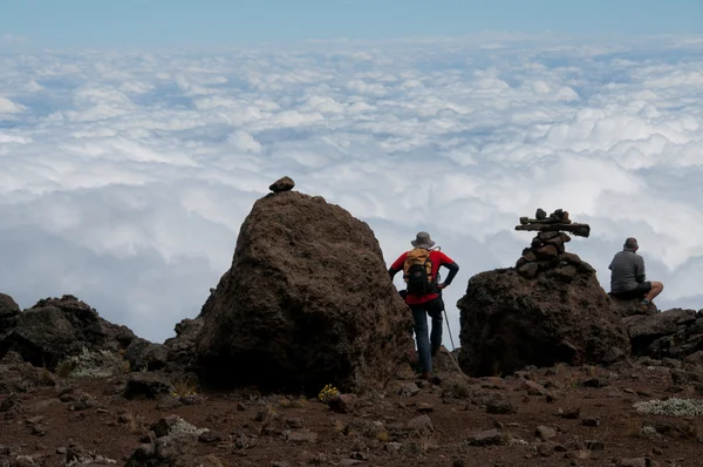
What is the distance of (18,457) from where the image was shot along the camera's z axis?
11.1 m

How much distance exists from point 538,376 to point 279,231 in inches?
208

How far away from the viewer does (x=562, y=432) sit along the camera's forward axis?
12.1m

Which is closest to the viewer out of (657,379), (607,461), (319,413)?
(607,461)

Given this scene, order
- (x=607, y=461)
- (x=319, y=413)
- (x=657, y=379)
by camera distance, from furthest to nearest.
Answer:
1. (x=657, y=379)
2. (x=319, y=413)
3. (x=607, y=461)

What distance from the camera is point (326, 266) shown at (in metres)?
14.5

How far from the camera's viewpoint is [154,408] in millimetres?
13633

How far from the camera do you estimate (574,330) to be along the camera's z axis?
19.6 metres

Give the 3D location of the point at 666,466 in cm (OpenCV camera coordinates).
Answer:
(311, 230, 1067)

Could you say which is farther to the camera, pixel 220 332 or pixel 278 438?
pixel 220 332

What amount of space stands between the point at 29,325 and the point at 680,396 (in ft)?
34.1

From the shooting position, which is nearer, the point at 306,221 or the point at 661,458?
the point at 661,458

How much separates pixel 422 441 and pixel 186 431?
2693 mm

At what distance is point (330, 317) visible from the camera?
14.0 meters

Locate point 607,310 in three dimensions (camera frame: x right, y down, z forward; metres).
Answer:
(4.78, 1.43, 20.11)

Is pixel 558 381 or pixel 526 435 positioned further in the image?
pixel 558 381

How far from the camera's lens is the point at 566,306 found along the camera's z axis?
64.6 ft

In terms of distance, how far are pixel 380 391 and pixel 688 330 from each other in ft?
26.9

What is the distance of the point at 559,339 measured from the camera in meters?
19.6

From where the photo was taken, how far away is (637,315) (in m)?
22.7

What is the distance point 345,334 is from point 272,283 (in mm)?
1173

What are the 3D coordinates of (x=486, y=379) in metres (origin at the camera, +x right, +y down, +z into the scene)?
(1.99, 2.15, 15.86)

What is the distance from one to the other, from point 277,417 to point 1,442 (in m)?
3.12
